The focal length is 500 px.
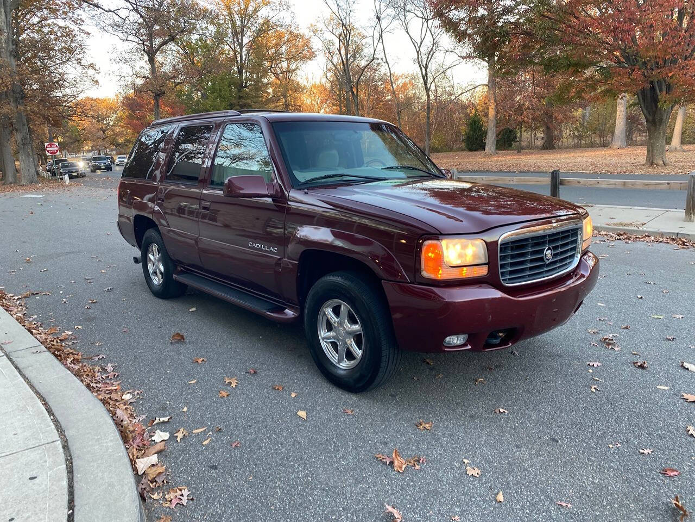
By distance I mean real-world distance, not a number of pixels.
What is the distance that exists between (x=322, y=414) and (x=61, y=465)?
149 centimetres

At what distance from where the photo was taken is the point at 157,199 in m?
5.36

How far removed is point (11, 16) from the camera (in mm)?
28812

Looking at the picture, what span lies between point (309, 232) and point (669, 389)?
273cm

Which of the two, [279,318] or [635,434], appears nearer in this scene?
[635,434]

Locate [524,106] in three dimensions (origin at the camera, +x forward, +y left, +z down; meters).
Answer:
(43.75, -15.37, -13.39)

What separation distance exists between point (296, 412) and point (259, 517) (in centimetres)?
95

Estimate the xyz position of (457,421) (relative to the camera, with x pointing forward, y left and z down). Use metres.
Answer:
(3.19, -0.70, 1.02)

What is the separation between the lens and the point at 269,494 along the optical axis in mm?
2574

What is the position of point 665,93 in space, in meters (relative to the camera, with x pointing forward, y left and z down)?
(18.77, -11.84, -6.23)

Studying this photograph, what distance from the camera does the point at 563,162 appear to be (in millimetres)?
28156

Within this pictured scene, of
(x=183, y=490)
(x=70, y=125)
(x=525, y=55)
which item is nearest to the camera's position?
(x=183, y=490)

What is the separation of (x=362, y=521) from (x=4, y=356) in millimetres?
3205

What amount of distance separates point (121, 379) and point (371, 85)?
5116 cm

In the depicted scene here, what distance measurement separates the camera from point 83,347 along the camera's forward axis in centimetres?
450

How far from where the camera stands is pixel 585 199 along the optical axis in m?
12.8

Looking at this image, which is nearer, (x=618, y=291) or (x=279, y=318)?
(x=279, y=318)

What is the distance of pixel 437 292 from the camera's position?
2928 millimetres

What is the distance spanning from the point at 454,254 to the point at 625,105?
4427cm

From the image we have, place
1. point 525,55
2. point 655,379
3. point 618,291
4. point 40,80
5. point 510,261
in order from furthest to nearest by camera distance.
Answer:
point 40,80 > point 525,55 > point 618,291 > point 655,379 > point 510,261

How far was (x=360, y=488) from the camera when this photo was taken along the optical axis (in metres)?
2.60

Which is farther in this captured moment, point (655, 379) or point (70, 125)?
point (70, 125)

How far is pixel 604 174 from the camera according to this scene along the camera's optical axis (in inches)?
783
